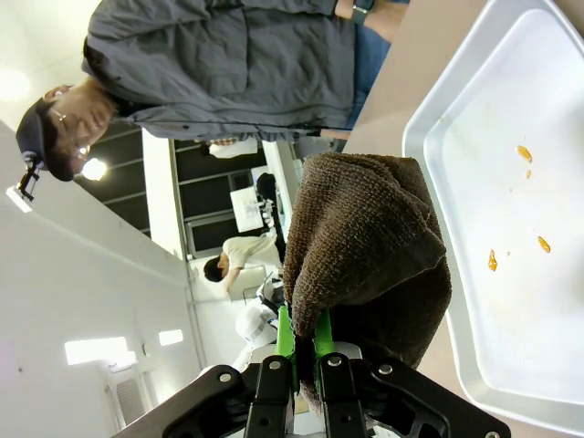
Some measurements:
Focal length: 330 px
- From the camera's point of view, which is nearer: the cloth at pixel (365, 247) or the spot at (276, 84)?
A) the cloth at pixel (365, 247)
B) the spot at (276, 84)
- A
- what is distance of the spot at (181, 157) to the camera
A) 11.8 ft
B) 29.8 ft
C) 47.4 ft
D) 18.8 ft
- D
- How far does the camera sit from the spot at (214, 323)?
A) 17.7 ft
B) 26.1 ft
- A
- How far back from the spot at (94, 172) is the spot at (220, 176) along the optical axis?
A) 2.5 ft
B) 4.7 ft
C) 8.9 ft
D) 17.0 ft
- B
- Give me the range from the camera to the spot at (256, 81).
A) 3.3 ft
B) 2.0 ft
- B
- How far is the spot at (144, 170) from where the picture was taken?
A) 26.2 ft
B) 17.9 ft
- B
